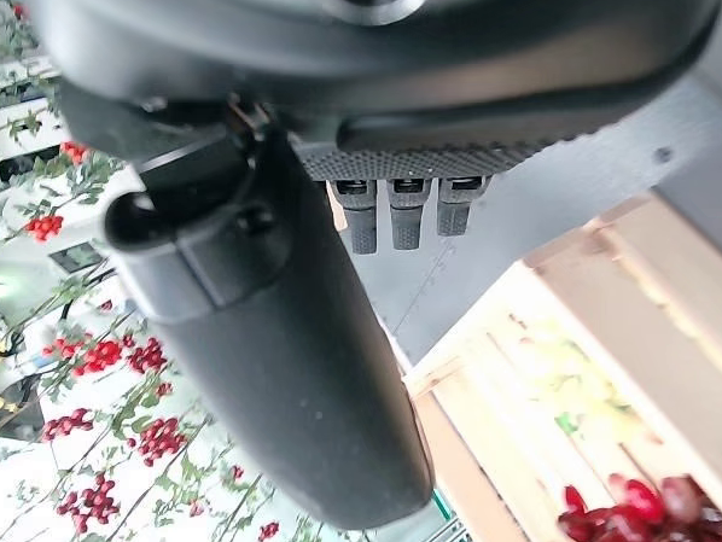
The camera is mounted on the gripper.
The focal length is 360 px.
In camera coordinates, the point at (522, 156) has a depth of 7.4 centimeters.
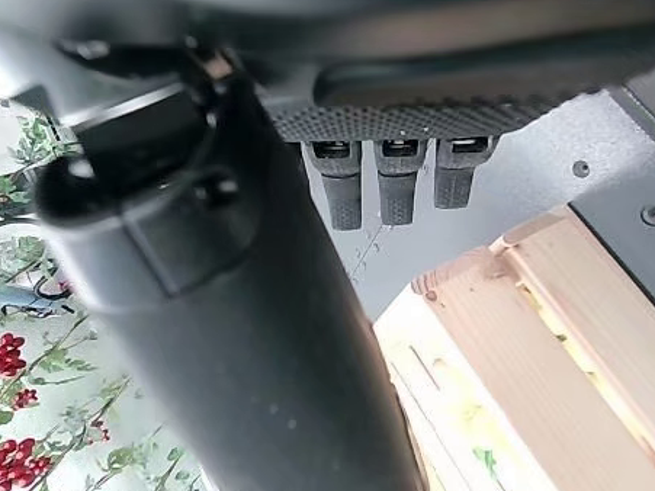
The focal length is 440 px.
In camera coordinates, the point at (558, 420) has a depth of 22.3 centimeters.
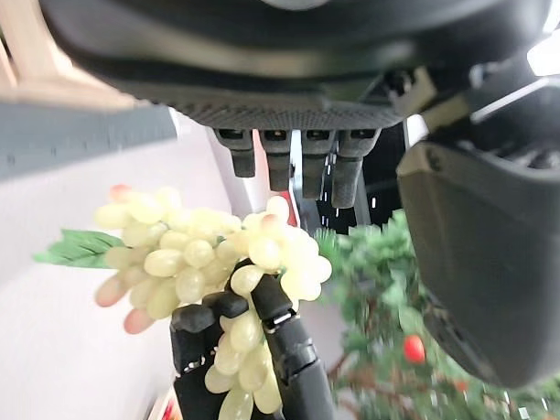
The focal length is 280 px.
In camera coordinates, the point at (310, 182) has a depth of 16.2 centimeters.
